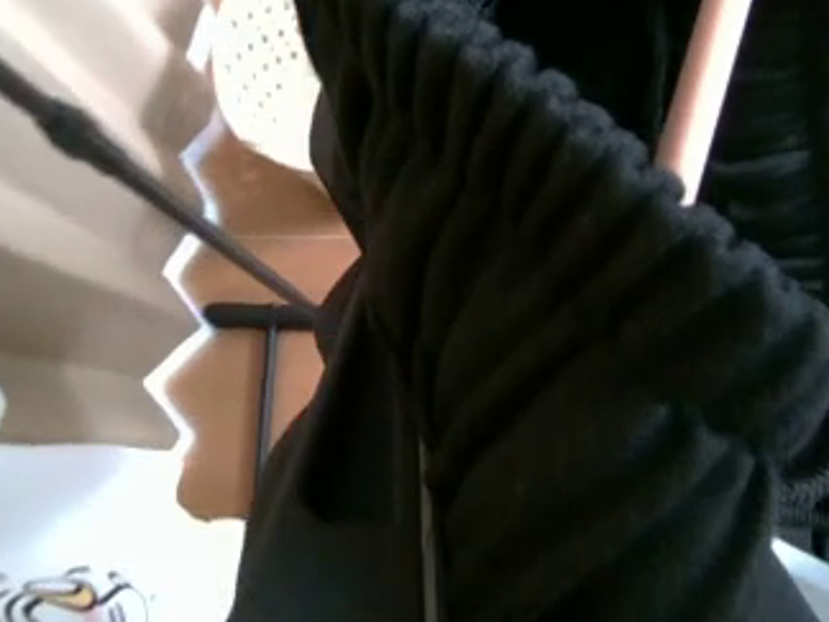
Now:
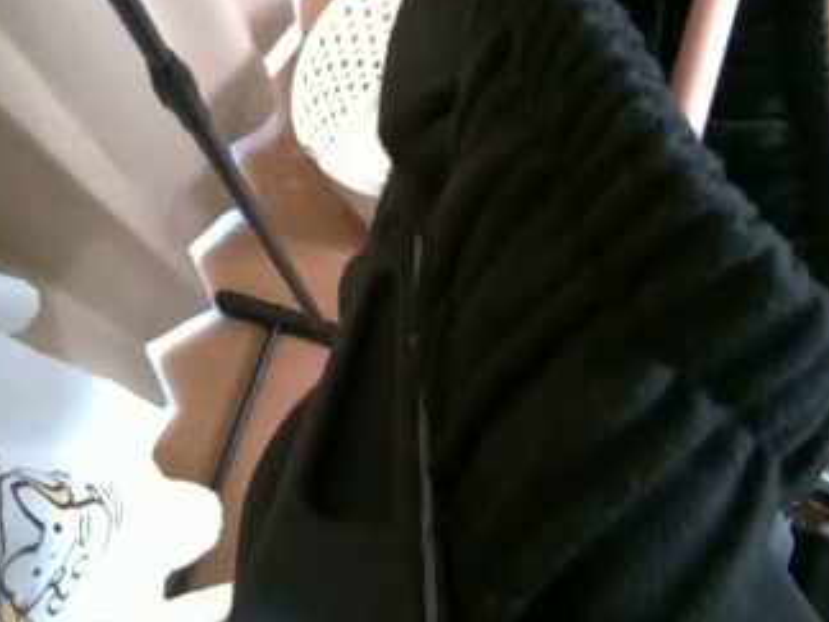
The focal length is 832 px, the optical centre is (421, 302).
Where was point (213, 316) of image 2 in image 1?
[205, 332]
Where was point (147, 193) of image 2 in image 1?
[105, 232]
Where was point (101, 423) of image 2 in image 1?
[106, 494]
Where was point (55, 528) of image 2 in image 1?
out of view
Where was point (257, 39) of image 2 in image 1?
[172, 36]
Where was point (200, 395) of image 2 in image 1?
[214, 415]
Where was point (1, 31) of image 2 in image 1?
out of view
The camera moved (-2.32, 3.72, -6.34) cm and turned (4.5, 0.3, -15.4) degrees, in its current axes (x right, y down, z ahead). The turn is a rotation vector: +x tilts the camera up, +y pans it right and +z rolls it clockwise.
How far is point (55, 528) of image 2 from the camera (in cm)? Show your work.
Same point in image 1: out of view, so can't triangulate
Depth by eye: about 64.3 cm
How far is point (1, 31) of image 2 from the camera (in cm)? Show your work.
Same point in image 1: out of view, so can't triangulate
Depth by eye: about 88.5 cm
